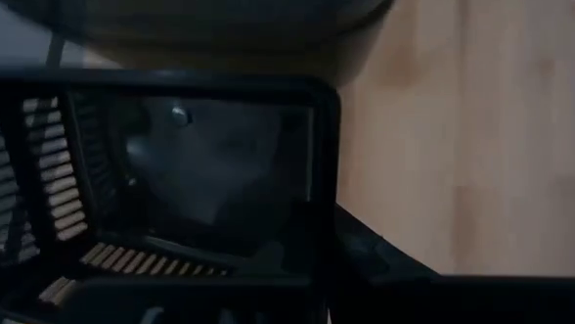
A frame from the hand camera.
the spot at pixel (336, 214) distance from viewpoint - 0.091 m
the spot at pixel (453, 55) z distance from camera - 0.350 m
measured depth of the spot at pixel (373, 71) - 0.358 m
